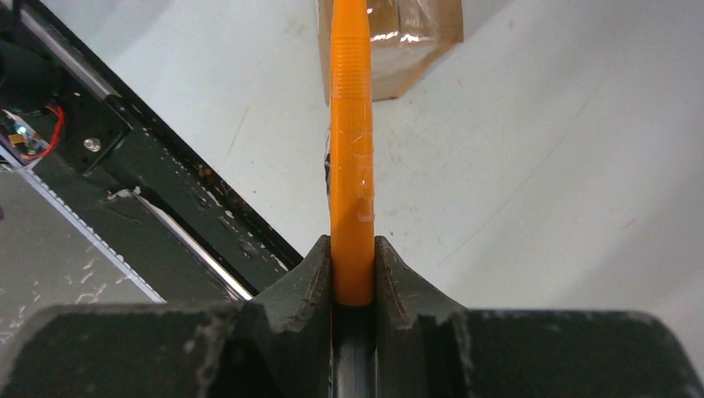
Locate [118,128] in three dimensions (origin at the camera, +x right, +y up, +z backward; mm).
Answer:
(-245, 73, -366)

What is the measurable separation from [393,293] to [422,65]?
7.88 inches

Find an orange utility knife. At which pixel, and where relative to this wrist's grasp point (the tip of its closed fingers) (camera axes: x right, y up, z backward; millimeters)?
(350, 124), offset (-1, 42, 36)

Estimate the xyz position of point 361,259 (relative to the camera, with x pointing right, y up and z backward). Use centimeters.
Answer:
(0.2, -2.0, -11.8)

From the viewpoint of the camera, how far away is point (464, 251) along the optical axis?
380 millimetres

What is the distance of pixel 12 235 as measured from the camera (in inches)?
15.06

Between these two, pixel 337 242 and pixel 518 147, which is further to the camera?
pixel 518 147

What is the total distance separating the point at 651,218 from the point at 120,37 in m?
0.589

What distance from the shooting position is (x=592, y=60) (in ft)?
1.190

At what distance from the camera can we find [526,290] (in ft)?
1.255

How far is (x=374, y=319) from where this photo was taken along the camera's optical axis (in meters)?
0.117

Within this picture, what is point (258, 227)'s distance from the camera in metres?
0.382

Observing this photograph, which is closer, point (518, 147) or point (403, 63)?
point (403, 63)

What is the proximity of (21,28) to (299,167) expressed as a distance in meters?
0.317

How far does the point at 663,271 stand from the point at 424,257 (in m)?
0.258

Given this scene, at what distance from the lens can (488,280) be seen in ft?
1.254

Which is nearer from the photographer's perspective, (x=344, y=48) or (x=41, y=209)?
(x=344, y=48)

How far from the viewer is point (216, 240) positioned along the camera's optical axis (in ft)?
1.245
